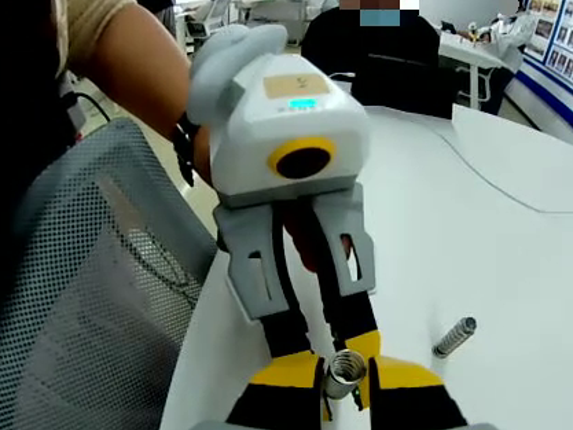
Taking depth into account, the spot at pixel x=143, y=254 and the spot at pixel x=364, y=422 are 9.7in apart.
The distance from the camera to the spot at pixel x=143, y=254 comes out to 10.3in.
The depth of the spot at pixel x=313, y=70 is 4.5in.
The estimated depth of the spot at pixel x=364, y=422 from the camera is 6.7in.
